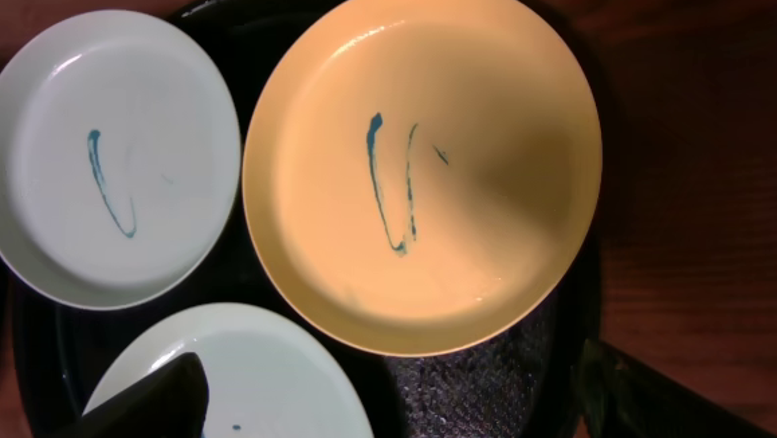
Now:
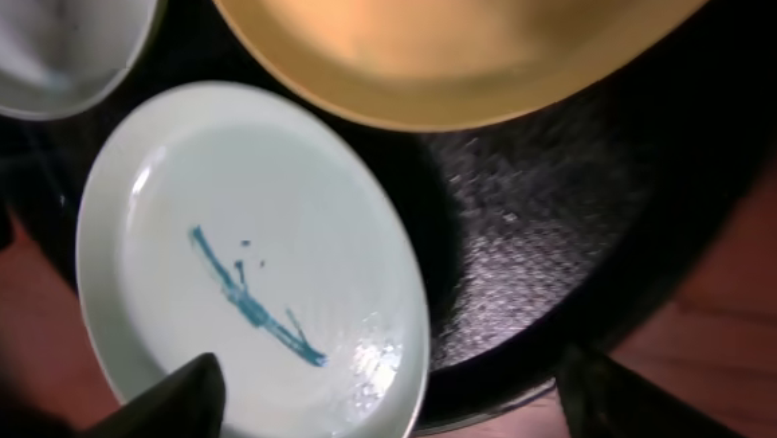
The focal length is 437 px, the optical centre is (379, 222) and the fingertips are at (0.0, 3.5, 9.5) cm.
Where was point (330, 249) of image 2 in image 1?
[308, 437]
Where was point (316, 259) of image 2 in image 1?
out of view
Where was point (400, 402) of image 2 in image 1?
out of view
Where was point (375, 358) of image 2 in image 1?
out of view
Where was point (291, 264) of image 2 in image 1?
out of view
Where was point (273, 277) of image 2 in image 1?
out of view
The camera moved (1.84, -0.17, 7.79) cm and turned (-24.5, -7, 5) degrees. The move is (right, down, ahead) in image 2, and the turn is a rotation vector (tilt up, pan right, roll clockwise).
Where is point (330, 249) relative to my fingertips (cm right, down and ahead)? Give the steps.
In image 1: (308, 437)
Lens distortion: small
Corrected for the turn = (308, 437) rotated by (24.5, 7, -5) degrees = (376, 236)
Parallax in x = 376 - 330 = 46 px
Pixels from centre = 376 - 379 = -3 px
Depth = (focal length * move right - pixels from centre * move ahead) / parallax = (437 * 1.84 - (-3) * 7.79) / 46 = (804.08 - (-23.37)) / 46 = 827.45 / 46 = 18.0 cm
Right of the camera = (x - centre x) * depth / focal length = (330 - 379) * 18.0 / 437 = -2.0 cm
Down from the camera = (y - centre y) * depth / focal length = (249 - 222) * 18.0 / 437 = 1.1 cm
From the fingertips = (right, down, depth) - fingertips = (-2.0, 1.1, 18.0) - (0.0, 3.5, 9.5) = (-2.0, -2.4, 8.5) cm
Between the fingers? no
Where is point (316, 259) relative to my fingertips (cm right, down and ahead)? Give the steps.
In image 1: out of view, so can't triangulate
Depth by eye ~ 18.1 cm
Right of the camera = (x - centre x) * depth / focal length = (316 - 379) * 18.1 / 437 = -2.6 cm
Down from the camera = (y - centre y) * depth / focal length = (259 - 222) * 18.1 / 437 = 1.5 cm
From the fingertips = (right, down, depth) - fingertips = (-2.6, 1.5, 18.1) - (0.0, 3.5, 9.5) = (-2.6, -2.0, 8.6) cm
Between the fingers? no
